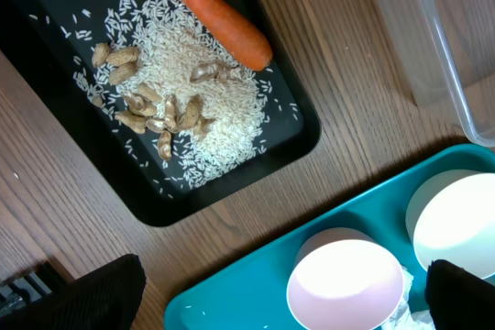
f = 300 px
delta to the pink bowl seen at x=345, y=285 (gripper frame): right 7 centimeters, then down 21 centimeters, then forward 18 centimeters
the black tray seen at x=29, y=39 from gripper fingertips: 29 centimeters
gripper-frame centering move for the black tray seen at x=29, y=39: left 21 centimeters, then up 6 centimeters
